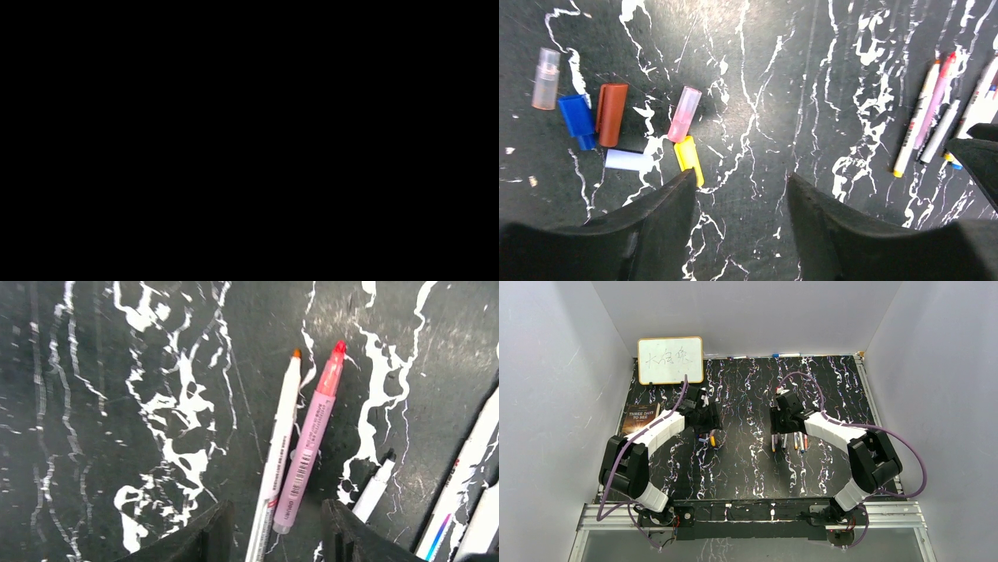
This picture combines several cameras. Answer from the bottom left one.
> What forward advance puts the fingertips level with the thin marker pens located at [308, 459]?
3.4 centimetres
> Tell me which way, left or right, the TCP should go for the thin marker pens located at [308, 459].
right
